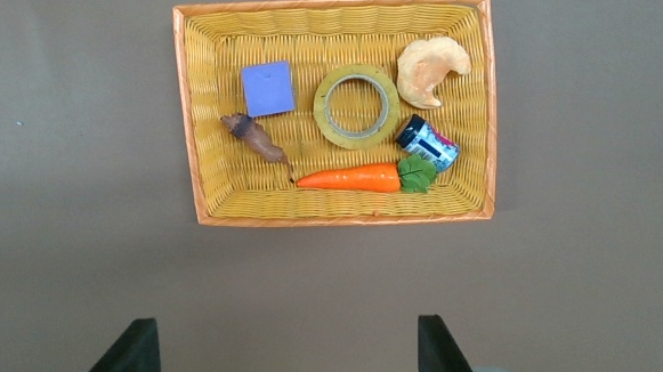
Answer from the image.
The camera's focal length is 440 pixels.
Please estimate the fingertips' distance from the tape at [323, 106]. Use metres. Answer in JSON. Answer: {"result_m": 0.433}
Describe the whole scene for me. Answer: A shallow yellow woven basket with a light brown rim sits on a plain grey surface. Inside it are a blue-purple block, a brown toy animal that looks like a mouse, a roll of tape, a curved piece of bread, a small blue container with a black lid and a carrot with green leaves. Two dark gripper fingers show at the bottom edge.
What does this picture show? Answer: It shows a woven basket holding several small items on a grey surface, seen from above by a robot gripper's camera.
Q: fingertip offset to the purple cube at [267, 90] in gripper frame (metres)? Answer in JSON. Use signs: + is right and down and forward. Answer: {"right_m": -0.050, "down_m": -0.104, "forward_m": 0.410}
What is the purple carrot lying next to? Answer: The carrot is orange, not purple, and it lies next to a small blue bottle with a black lid.
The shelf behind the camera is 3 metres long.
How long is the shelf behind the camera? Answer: 3 metres long.
